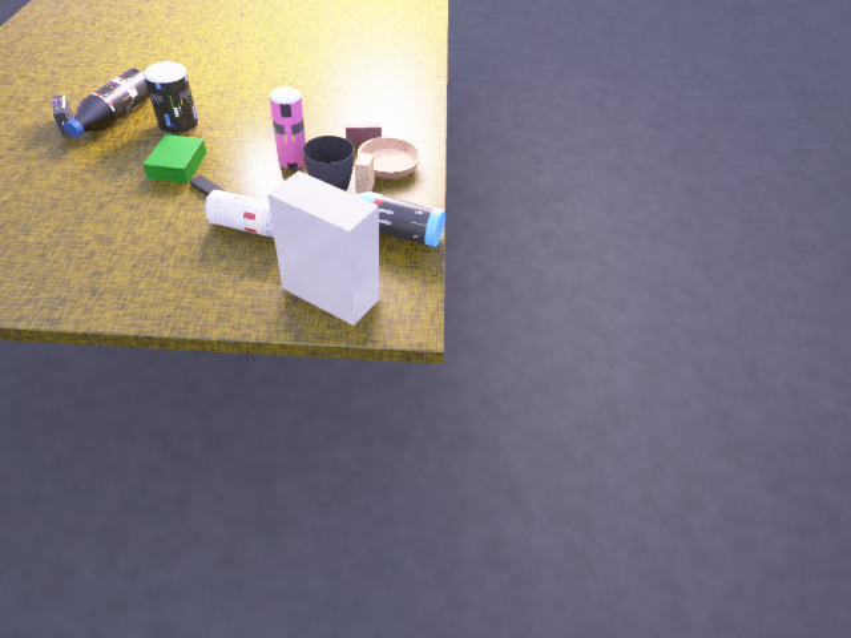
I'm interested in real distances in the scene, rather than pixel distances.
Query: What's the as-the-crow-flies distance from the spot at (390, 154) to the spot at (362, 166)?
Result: 13.4 cm
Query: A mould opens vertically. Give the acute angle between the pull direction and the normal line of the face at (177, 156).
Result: 0°
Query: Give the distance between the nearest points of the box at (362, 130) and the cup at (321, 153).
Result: 8.1 cm
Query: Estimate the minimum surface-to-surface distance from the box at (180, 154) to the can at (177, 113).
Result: 4.5 cm
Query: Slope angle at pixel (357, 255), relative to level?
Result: 90°
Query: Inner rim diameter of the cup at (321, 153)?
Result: 8.3 cm
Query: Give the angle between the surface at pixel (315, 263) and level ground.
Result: 90°
